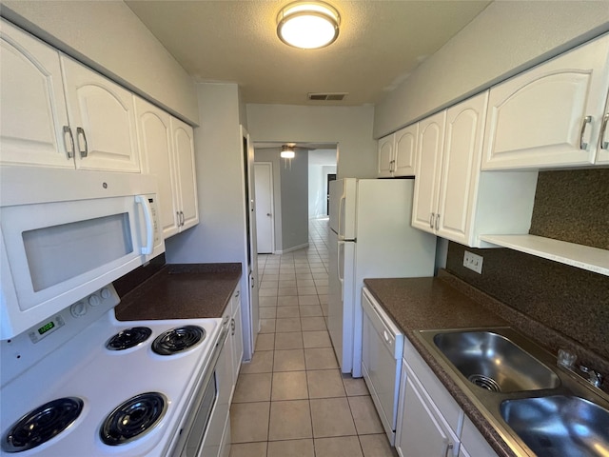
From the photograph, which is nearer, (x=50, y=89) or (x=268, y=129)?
(x=50, y=89)

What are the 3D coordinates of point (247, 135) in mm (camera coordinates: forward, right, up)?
(2453, -521, 855)

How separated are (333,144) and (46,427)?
288 cm

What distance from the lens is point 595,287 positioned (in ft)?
3.59

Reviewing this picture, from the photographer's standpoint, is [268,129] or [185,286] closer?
[185,286]

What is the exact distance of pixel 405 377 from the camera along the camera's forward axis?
1469mm

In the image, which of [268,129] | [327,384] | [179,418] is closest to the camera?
[179,418]

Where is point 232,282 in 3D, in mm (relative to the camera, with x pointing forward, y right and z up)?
(2078, -561, -419)

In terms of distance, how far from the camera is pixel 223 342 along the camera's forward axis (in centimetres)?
153

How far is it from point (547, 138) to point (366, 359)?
6.10ft

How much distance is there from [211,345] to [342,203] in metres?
1.38

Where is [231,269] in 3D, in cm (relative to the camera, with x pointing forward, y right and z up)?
(231, -63, -36)

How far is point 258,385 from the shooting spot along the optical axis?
224cm

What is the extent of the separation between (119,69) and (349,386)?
2587mm

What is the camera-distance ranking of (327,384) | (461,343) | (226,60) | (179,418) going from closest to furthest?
1. (179,418)
2. (461,343)
3. (226,60)
4. (327,384)

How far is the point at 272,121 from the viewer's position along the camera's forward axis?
2744mm

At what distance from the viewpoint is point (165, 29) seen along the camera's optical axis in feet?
4.58

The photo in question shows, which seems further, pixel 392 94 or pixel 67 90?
pixel 392 94

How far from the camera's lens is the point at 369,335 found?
80.3 inches

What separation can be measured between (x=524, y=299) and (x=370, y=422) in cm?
132

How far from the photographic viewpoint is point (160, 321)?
58.4 inches

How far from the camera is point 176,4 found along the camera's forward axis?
1199mm

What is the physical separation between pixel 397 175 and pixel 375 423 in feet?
6.29
